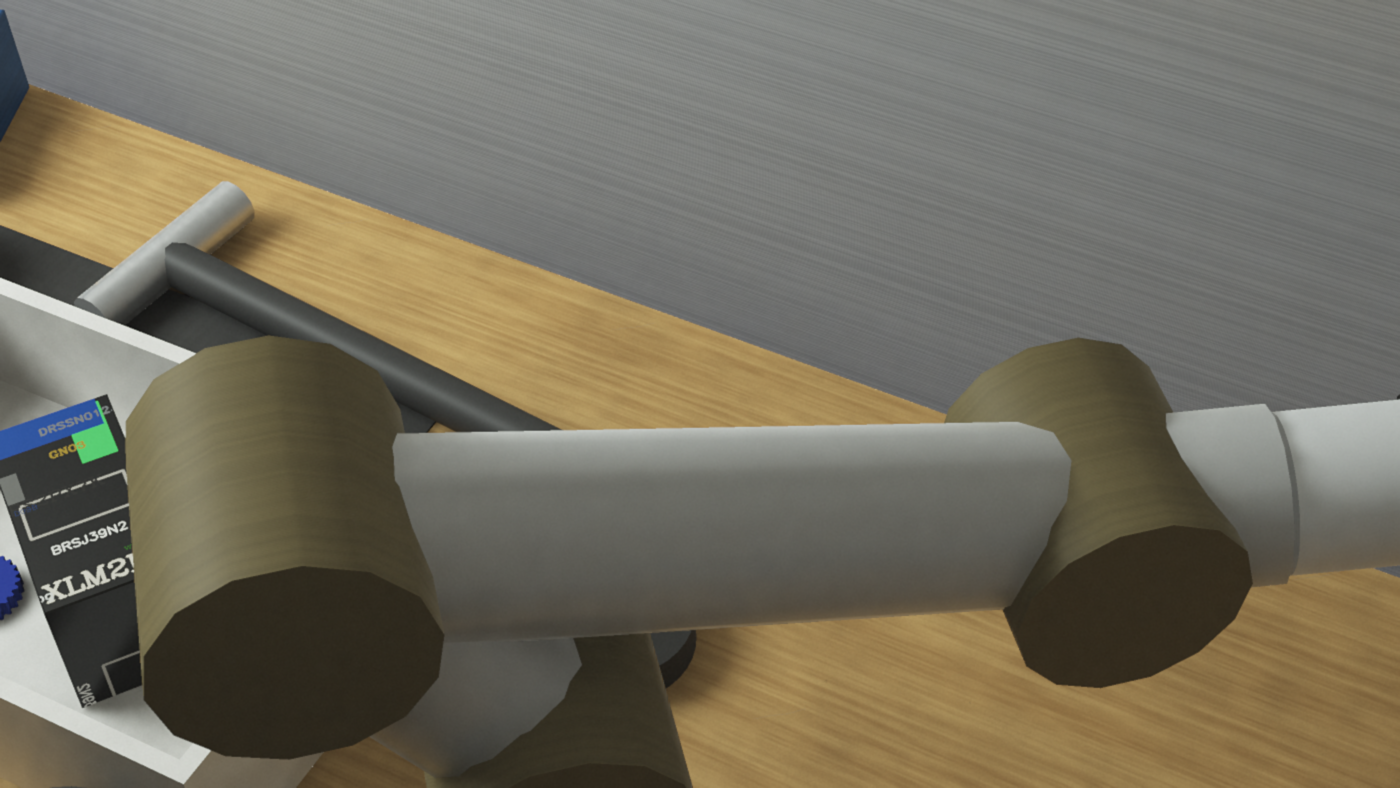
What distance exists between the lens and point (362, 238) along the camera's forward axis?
124.1 cm

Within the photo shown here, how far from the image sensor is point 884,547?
784mm

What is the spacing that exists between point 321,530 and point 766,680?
390 millimetres

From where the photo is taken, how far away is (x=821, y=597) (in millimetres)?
782

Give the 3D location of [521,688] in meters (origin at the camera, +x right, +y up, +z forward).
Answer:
(-0.060, -0.099, 0.758)

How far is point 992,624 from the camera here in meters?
1.036

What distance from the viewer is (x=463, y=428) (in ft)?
3.656

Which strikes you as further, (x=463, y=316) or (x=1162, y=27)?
(x=1162, y=27)

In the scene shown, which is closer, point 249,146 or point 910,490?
point 910,490

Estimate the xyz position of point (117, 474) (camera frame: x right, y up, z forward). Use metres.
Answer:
(-0.265, -0.037, 1.025)

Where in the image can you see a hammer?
(283,313)

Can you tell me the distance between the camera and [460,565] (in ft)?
2.332

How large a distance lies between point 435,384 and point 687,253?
521mm

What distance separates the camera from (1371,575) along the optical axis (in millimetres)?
1046

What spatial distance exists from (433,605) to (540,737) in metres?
0.093

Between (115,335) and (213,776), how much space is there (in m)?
0.260

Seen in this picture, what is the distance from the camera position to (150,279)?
1193 millimetres
